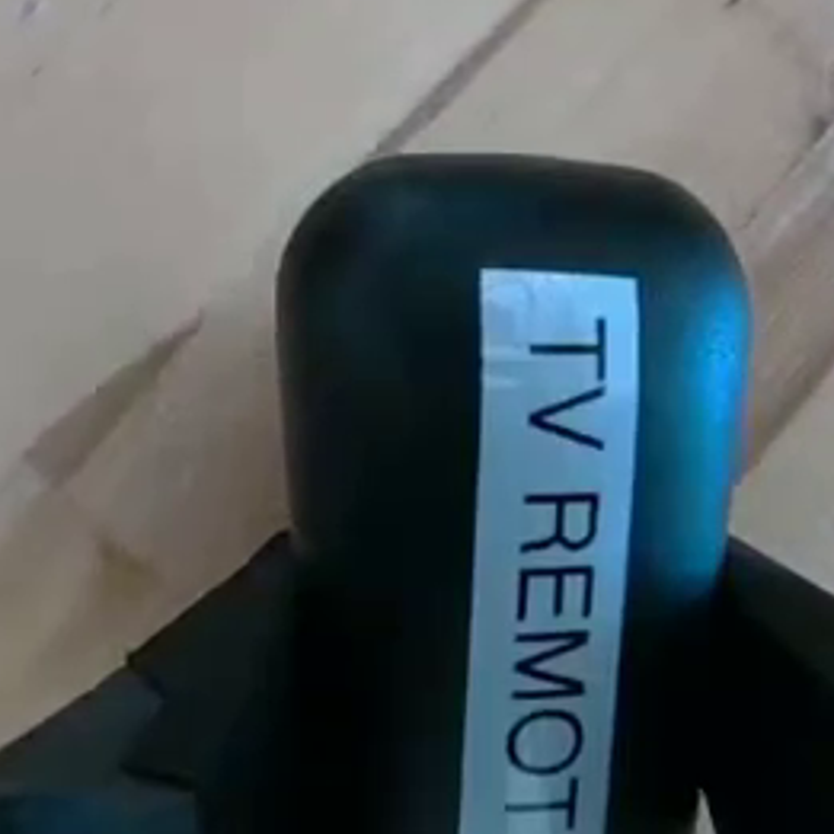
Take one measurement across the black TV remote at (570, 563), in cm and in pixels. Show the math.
Physical span ≈ 3.4 cm
Endpoints: (298, 563), (720, 563)
Span in the image = 720 - 298 = 422 px
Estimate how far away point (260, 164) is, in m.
0.102
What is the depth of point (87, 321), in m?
0.098
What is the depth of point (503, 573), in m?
0.077
